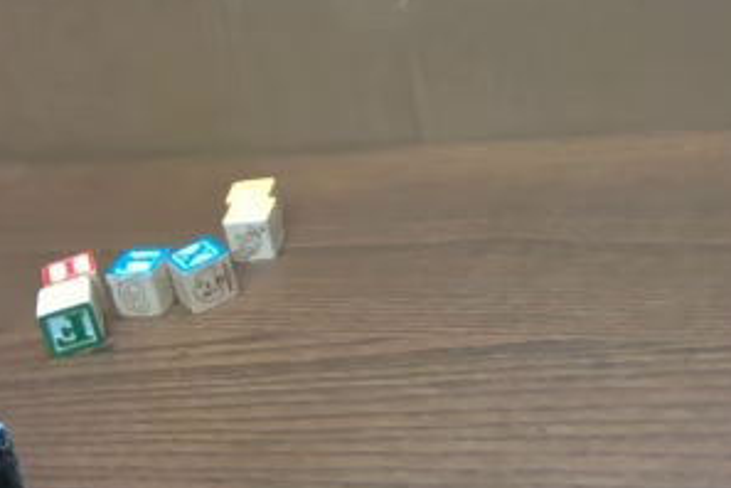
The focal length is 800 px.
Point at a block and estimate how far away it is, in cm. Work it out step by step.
Pixel: (198, 264)
Edges: (190, 246), (216, 304)
Span in pixels = √((216 − 190)² + (304 − 246)²) = 64 px
Real span ≈ 3.8 cm
Depth = focal length × real span / span in pixels = 800 × 3.8 / 64 = 47.5 cm
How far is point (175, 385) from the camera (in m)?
0.416
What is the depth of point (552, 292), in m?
0.441
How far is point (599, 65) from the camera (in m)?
0.591
